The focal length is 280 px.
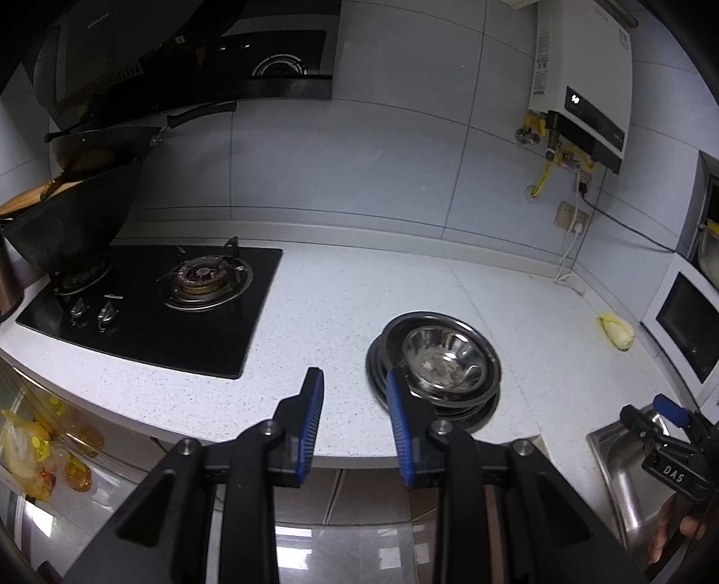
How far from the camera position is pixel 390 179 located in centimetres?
63.2

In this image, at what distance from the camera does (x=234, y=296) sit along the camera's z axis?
0.463 meters

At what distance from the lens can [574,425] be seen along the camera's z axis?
314mm

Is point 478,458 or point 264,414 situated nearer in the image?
point 478,458

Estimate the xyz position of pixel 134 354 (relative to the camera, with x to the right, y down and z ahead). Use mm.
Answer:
(-339, 80, 316)

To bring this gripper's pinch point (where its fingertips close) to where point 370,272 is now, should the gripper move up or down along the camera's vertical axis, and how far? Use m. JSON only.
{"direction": "up", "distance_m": 0.102}

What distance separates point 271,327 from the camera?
429 millimetres

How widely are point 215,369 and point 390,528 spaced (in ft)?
2.951

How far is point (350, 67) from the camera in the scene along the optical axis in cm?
45.7

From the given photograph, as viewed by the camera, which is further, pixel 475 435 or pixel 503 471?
pixel 475 435

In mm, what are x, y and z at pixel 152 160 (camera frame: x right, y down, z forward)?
(-562, -393, 529)

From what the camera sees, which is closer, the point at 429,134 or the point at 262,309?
the point at 262,309

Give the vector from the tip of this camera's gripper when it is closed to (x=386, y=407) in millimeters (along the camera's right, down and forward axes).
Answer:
(38, 96, 194)

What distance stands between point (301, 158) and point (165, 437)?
62.4 cm

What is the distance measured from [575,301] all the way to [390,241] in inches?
25.58

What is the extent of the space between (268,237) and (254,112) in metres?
0.332

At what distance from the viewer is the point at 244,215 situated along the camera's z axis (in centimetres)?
66.4

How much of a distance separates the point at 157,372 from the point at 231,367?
0.387 feet

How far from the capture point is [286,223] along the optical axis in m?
0.686

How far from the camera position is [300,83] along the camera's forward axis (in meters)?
0.425

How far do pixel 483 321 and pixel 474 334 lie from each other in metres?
0.144

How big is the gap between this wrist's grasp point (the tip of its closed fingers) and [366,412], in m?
0.221

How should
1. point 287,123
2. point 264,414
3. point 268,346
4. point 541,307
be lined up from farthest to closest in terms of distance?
point 541,307 > point 287,123 > point 268,346 > point 264,414

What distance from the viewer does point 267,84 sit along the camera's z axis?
425 millimetres

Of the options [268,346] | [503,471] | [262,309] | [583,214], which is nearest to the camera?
[503,471]

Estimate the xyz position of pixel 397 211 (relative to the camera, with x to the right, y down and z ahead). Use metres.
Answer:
(0.106, -0.235, 0.685)

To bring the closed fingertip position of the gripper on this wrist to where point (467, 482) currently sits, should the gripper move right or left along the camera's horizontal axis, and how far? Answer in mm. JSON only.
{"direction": "right", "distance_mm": 28}
